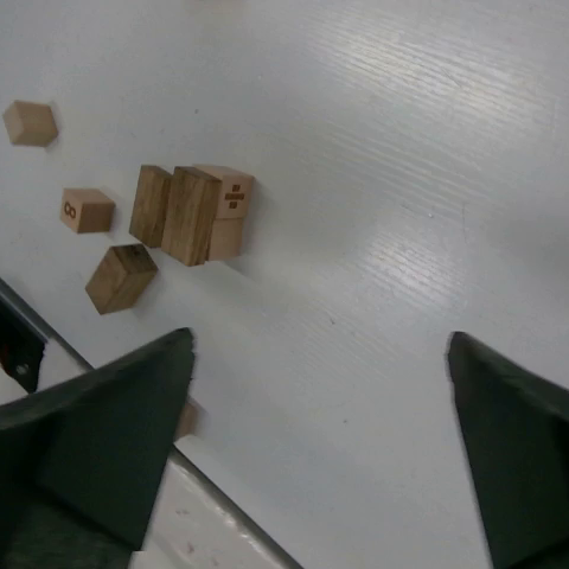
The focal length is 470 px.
The separation between the fingertips and the bricks at [190, 213] measures 18.1 centimeters.
